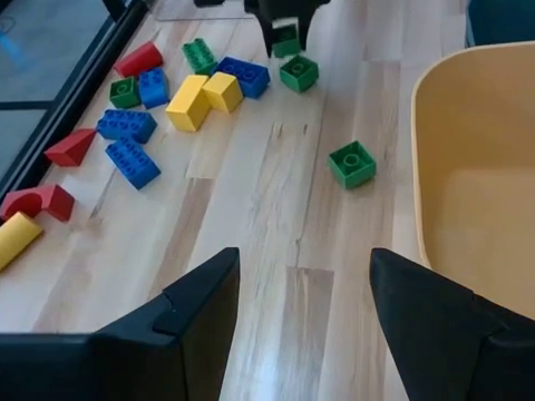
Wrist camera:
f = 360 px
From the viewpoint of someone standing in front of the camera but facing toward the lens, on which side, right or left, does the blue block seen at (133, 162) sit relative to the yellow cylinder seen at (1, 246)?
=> left
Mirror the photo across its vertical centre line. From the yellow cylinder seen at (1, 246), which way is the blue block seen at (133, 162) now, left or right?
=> left
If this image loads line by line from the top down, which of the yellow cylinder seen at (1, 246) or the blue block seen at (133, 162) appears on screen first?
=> the blue block
